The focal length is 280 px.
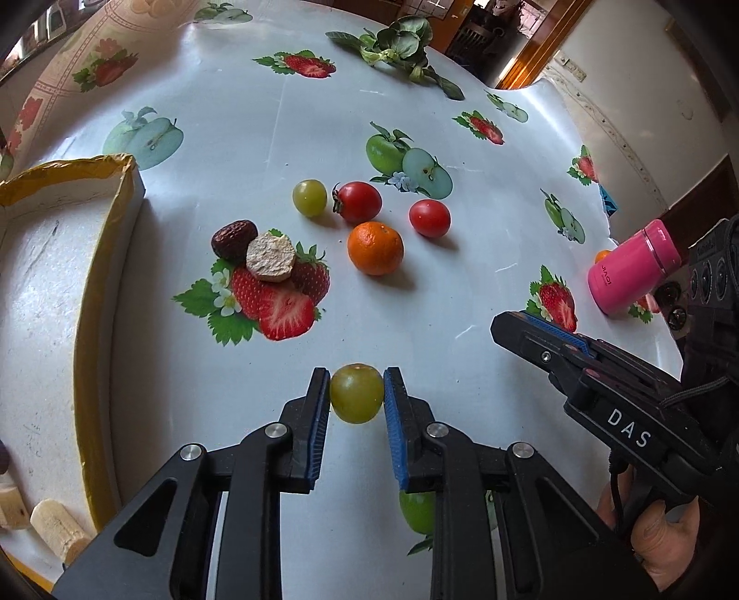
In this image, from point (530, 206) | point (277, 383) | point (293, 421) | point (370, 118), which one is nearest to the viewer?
point (293, 421)

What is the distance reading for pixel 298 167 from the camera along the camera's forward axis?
0.670 feet

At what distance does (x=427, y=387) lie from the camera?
0.17 metres

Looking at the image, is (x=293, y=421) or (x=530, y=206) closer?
(x=293, y=421)

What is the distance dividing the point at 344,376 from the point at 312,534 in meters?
0.09

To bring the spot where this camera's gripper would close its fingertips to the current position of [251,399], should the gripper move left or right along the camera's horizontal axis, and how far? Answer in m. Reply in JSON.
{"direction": "left", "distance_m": 0.054}

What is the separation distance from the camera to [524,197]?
290 mm

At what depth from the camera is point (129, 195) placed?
5.02 inches

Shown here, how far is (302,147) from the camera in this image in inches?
8.24

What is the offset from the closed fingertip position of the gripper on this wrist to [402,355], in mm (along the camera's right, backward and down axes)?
(29, -40, -3)

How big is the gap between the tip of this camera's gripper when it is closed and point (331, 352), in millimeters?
33

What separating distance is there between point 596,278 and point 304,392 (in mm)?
345

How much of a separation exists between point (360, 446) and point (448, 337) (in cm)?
9.2

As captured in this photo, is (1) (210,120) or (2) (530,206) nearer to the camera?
(1) (210,120)

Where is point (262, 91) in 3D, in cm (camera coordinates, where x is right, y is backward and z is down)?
(-8.9, -20.7, -20.2)

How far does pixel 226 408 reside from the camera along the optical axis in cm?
13.1

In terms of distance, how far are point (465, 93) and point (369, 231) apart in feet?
1.25

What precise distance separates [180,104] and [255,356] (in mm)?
245

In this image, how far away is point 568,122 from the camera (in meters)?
0.33

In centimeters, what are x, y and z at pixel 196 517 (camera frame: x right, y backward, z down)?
(-4.0, -4.7, 5.3)

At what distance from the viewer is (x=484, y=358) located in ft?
0.60

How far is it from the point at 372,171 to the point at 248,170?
0.10 metres

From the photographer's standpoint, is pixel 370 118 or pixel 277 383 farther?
pixel 370 118

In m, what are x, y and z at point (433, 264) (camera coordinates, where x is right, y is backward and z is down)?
(0.059, -0.207, -0.029)

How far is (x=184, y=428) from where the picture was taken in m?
0.12

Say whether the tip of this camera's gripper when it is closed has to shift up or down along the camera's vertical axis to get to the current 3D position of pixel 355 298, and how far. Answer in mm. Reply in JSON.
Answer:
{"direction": "up", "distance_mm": 37}

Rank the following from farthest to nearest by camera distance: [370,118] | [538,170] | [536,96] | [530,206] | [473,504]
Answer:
[536,96] → [538,170] → [530,206] → [370,118] → [473,504]
